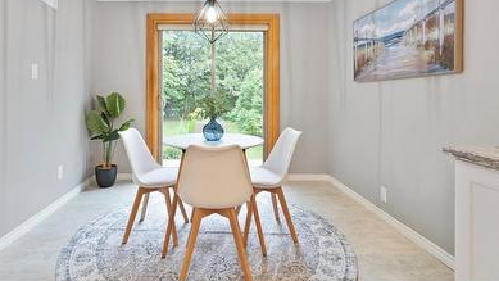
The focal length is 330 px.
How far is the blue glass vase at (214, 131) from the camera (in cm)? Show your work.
Edges: (213, 118), (213, 141)
Physical size ≈ 18.0 cm
Apparent size = 141 - 118 = 23 px
Depth = focal length * physical size / apparent size = 330 * 18.0 / 23 = 258.3 cm
